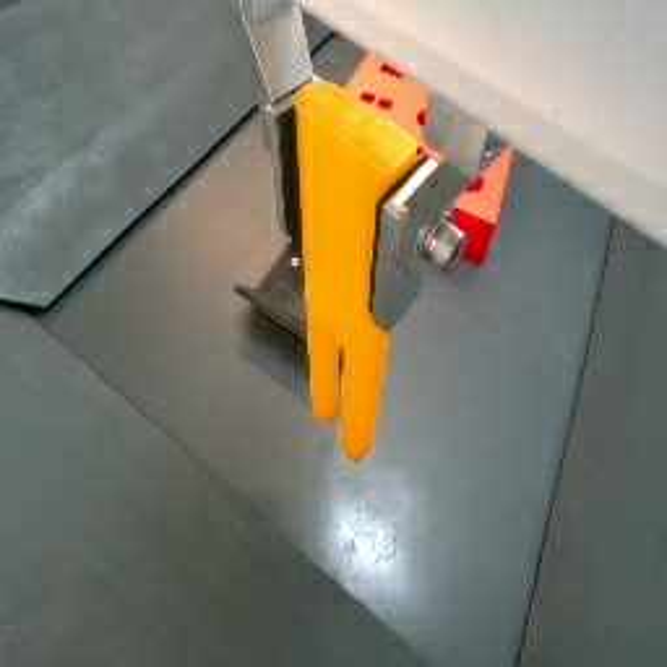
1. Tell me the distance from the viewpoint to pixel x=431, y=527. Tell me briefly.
About 0.340 metres.
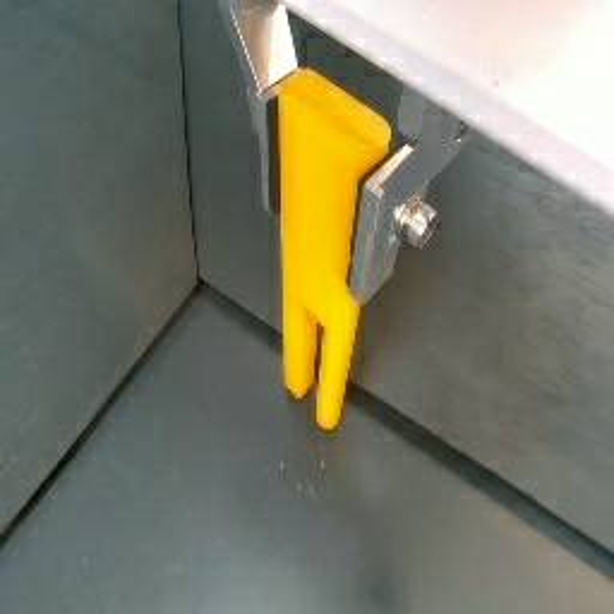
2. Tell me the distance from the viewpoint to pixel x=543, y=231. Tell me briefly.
About 0.190 metres.
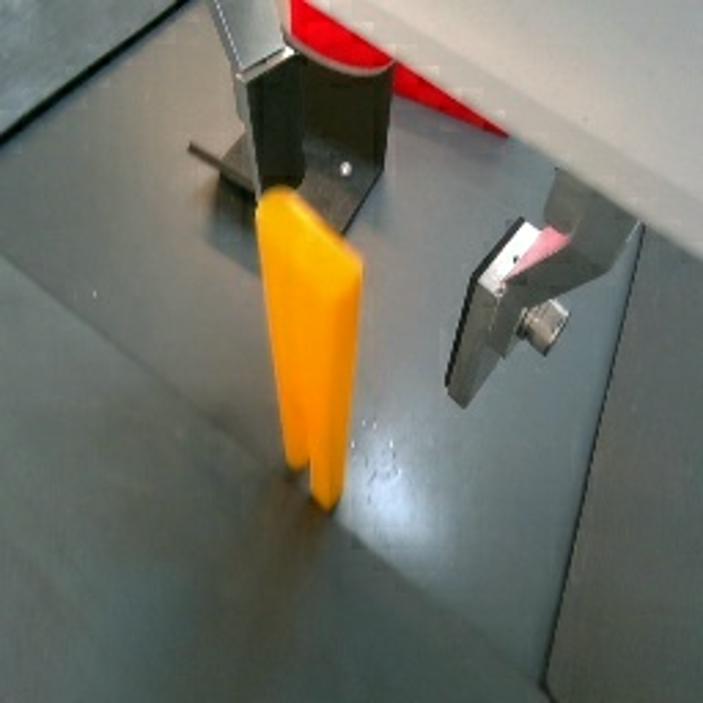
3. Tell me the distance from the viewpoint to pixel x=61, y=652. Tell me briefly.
About 0.128 metres.
